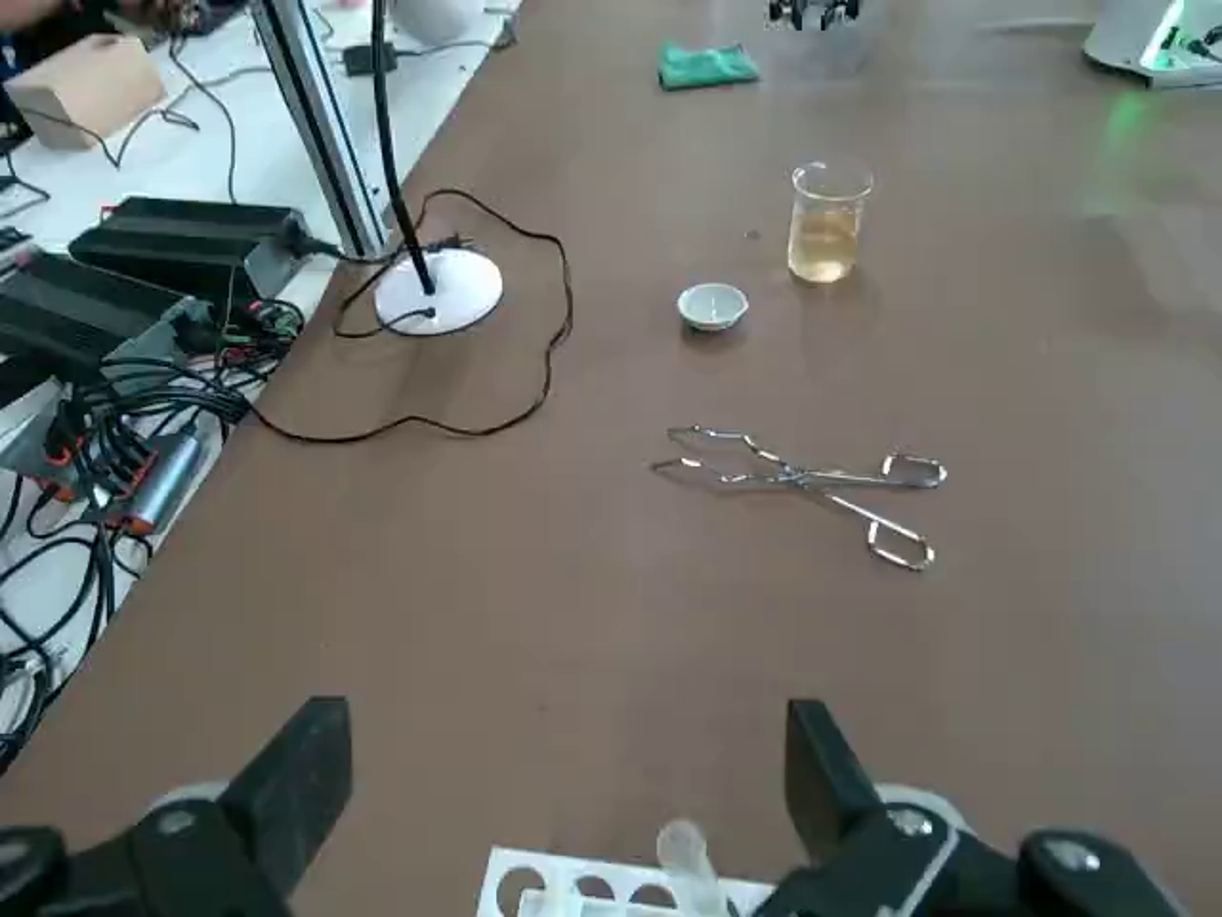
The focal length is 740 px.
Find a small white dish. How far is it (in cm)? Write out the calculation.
Location: (711, 306)
Endpoints: (678, 307), (747, 307)
Size in the image = 747 − 678 = 69 px
True size ≈ 6.7 cm
Depth = focal length × true size / size in the image = 740 × 6.7 / 69 = 71.9 cm
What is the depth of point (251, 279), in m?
0.802
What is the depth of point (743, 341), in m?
0.724
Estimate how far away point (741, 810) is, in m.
0.443
